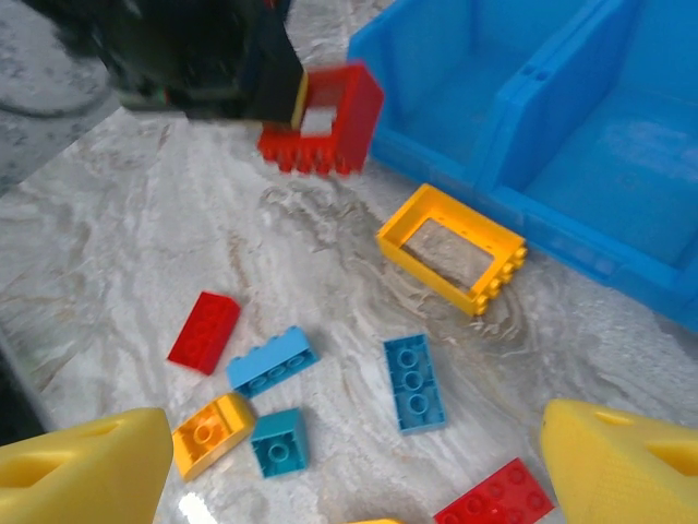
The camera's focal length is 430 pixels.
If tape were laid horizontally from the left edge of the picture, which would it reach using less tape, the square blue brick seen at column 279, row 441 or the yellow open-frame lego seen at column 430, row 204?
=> the square blue brick
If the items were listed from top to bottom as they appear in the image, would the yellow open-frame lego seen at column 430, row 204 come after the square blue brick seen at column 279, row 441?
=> no
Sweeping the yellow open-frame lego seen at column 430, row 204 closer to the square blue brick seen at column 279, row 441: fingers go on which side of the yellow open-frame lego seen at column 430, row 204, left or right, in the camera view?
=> right
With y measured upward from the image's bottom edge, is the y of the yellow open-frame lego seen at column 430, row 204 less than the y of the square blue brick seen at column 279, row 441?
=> no
